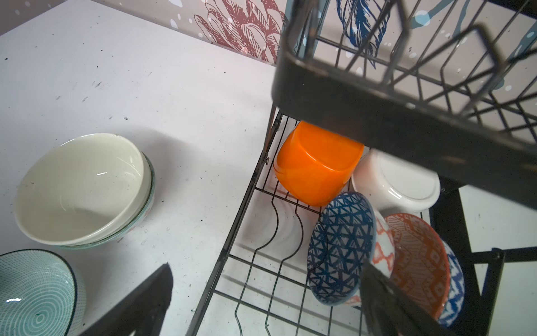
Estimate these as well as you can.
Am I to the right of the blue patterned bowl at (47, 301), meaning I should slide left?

Yes

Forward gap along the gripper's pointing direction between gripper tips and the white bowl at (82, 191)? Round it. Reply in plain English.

Something like 5 inches.

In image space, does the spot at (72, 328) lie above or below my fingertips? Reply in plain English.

The spot at (72, 328) appears below the fingertips in the picture.

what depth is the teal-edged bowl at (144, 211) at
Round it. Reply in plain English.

Its depth is about 8 inches.

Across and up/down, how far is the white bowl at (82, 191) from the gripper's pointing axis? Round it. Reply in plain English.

Move the gripper 9 inches left and 2 inches down.

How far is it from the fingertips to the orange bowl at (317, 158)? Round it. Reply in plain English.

6 inches.

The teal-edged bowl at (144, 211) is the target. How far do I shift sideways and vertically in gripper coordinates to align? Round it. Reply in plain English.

It's 5 inches left and 2 inches down.

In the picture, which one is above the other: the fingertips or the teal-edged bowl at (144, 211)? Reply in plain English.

The teal-edged bowl at (144, 211) appears above the fingertips in the picture.

